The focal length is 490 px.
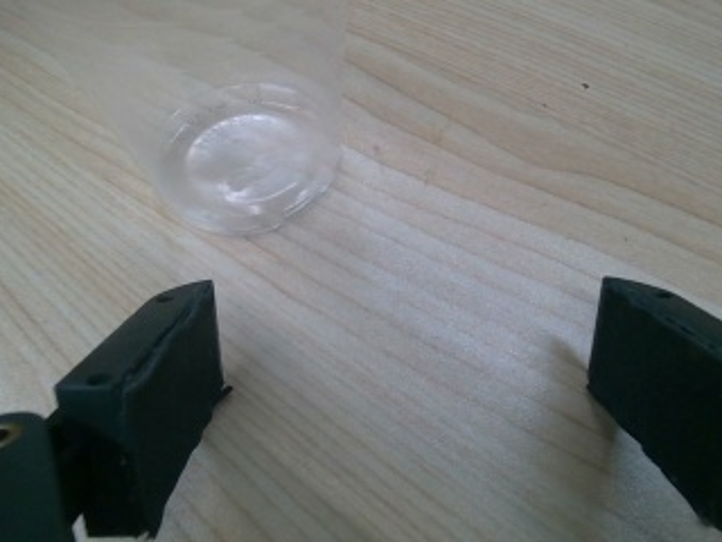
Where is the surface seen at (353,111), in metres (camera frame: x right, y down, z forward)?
(-0.002, -0.046, 0.141)

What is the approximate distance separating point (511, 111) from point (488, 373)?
3.09 inches

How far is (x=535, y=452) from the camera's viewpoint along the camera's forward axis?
0.095 metres

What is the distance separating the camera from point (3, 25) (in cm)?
16.1

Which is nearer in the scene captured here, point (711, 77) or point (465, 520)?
point (465, 520)

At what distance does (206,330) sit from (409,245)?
55 millimetres

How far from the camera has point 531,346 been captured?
10.6 centimetres

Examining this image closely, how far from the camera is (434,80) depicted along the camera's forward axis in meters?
0.147

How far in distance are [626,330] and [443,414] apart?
0.038 m

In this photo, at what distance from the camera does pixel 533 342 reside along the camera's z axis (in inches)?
4.18

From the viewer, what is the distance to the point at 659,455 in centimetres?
7.1

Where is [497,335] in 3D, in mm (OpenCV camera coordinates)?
(30, 14, 107)

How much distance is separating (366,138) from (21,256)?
0.091 meters

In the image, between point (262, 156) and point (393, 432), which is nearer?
point (393, 432)

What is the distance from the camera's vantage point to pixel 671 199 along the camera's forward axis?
0.124 metres

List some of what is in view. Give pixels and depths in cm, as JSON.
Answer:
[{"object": "cup", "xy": [247, 125], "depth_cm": 13.3}]

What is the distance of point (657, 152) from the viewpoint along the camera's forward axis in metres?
0.132

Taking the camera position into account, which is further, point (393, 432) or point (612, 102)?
point (612, 102)
